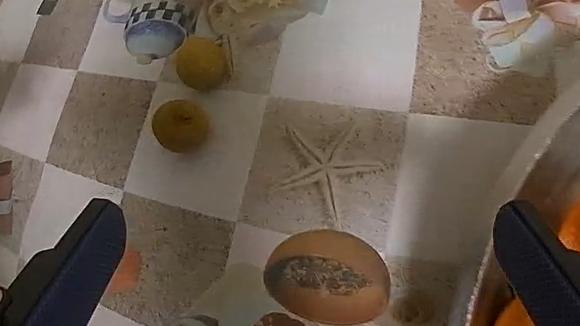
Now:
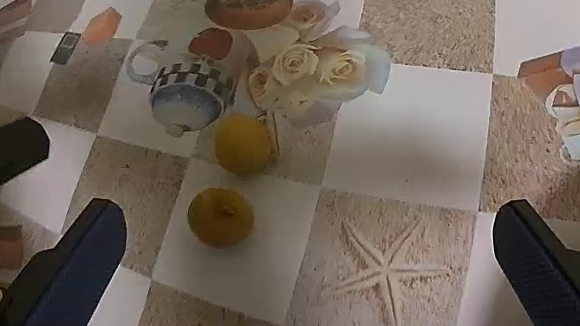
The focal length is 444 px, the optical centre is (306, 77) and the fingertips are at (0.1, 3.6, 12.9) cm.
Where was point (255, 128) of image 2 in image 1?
[212, 50]
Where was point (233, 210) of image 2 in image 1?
[189, 115]
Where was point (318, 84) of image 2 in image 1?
[267, 9]
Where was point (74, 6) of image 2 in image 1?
out of view
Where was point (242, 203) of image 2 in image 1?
[198, 111]
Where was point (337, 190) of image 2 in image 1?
[282, 98]
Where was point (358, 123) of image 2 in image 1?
[301, 40]
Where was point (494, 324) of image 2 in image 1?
[428, 218]
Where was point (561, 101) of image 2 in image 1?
[487, 16]
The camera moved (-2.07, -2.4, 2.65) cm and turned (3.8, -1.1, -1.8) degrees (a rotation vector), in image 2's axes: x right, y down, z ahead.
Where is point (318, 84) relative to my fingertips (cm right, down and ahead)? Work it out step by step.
In image 1: (267, 9)
Lens distortion: small
Corrected for the turn = (267, 9) rotated by (-3.8, 1.1, 1.8) degrees = (278, 38)
Parallax in y = 38 - 84 = -46 px
Pixels from centre = 38 - 77 = -39 px
Depth = (focal length * move down - pixels from centre * move ahead) / parallax = (444 * (-2.4) - (-39) * 2.65) / (-46) = (-1065.6 - (-103.35)) / (-46) = -962.25 / (-46) = 20.9 cm
Right of the camera = (x - centre x) * depth / focal length = (318 - 306) * 20.9 / 444 = 0.6 cm
Down from the camera = (y - centre y) * depth / focal length = (84 - 77) * 20.9 / 444 = 0.3 cm
From the fingertips = (right, down, depth) - fingertips = (0.6, 0.3, 20.9) - (0.1, 3.6, 12.9) = (0.5, -3.3, 8.0) cm
Is that point where the fingertips would close? no
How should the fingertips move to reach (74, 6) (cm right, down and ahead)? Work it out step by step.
In image 1: out of view, so can't triangulate
Depth by eye: about 28.9 cm
Right of the camera: about -16.9 cm
Down from the camera: about -5.1 cm
From the fingertips = (right, down, depth) - fingertips = (-16.9, -5.1, 28.9) - (0.1, 3.6, 12.9) = (-17.0, -8.7, 16.0) cm
Is that point where the fingertips would close? no
